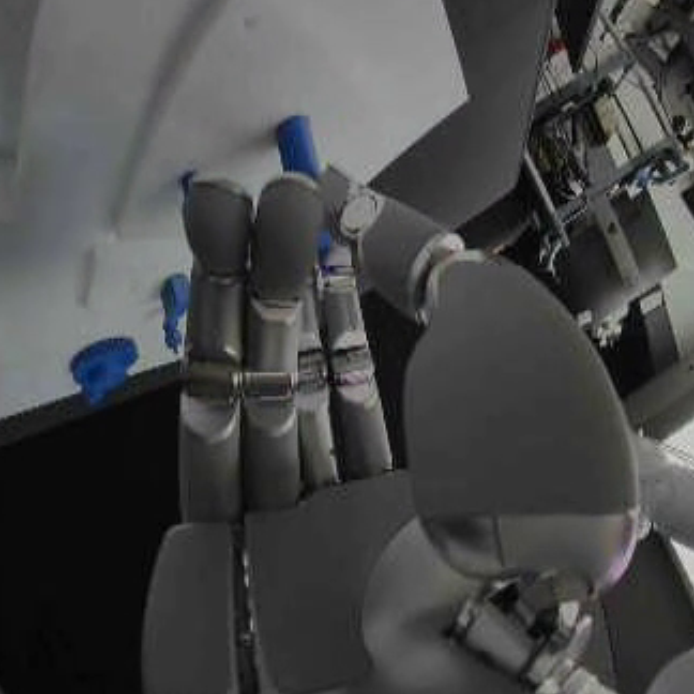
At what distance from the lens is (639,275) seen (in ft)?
2.317

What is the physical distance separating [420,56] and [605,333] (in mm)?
2312

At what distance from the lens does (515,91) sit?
6.60 inches

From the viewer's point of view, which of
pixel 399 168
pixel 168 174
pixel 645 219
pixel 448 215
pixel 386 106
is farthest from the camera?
pixel 645 219

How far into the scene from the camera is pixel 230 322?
8.0 cm

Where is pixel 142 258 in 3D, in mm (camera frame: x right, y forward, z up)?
(-119, 141, 37)

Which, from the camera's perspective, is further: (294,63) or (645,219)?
(645,219)

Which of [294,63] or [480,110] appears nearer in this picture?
[294,63]

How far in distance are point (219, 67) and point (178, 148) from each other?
0.109ft

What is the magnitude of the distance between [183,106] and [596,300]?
51.87 inches

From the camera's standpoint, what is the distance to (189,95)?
76mm

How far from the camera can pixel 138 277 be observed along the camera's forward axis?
0.154m

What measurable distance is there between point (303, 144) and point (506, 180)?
44.6 cm

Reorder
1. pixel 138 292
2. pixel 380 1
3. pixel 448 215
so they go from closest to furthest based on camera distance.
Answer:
pixel 380 1
pixel 138 292
pixel 448 215

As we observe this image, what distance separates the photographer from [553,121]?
30.72 inches

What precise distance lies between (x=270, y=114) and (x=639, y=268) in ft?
4.218

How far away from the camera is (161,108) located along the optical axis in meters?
0.075

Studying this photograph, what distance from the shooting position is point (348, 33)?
0.275 ft

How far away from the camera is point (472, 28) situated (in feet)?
0.337

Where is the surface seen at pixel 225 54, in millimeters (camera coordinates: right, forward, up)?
(-43, 70, 73)

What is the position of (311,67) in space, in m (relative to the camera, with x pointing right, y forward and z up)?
(-0.017, 0.091, 0.087)

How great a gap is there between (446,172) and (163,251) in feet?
0.860

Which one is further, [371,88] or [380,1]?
[371,88]
